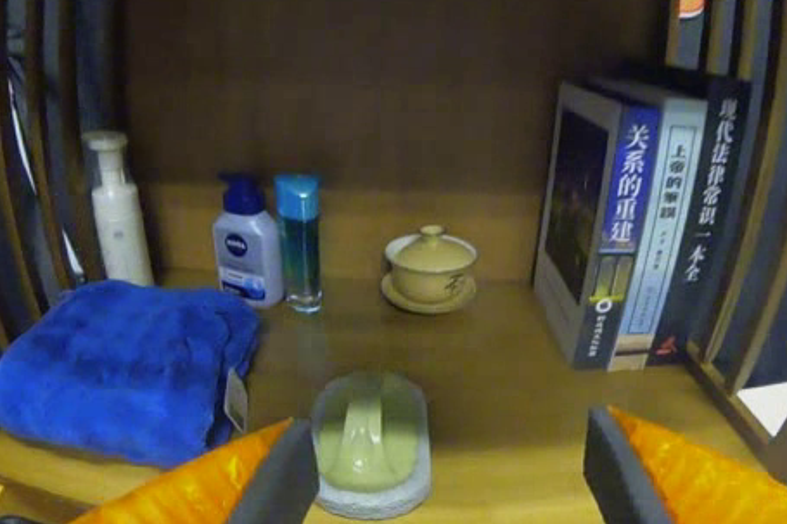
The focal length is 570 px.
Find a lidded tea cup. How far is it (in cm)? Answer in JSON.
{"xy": [429, 268], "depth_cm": 49.8}
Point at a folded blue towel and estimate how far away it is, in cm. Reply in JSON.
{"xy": [123, 370], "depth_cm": 31.1}
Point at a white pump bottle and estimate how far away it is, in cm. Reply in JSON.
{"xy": [120, 213], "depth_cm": 45.1}
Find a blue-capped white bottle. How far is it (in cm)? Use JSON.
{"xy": [244, 241], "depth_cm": 48.6}
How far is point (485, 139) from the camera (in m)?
0.554
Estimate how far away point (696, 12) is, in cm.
47.5
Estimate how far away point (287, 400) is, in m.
0.388
